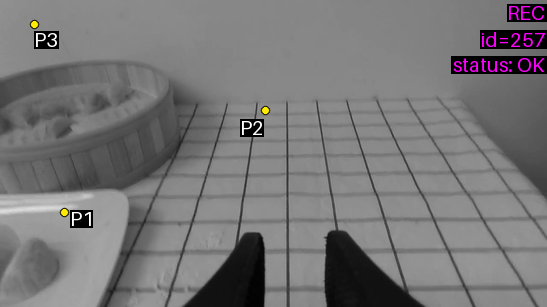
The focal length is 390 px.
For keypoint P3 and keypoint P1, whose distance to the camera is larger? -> keypoint P3
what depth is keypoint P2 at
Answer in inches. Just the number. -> 22.5
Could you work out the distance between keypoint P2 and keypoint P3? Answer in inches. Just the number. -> 13.5
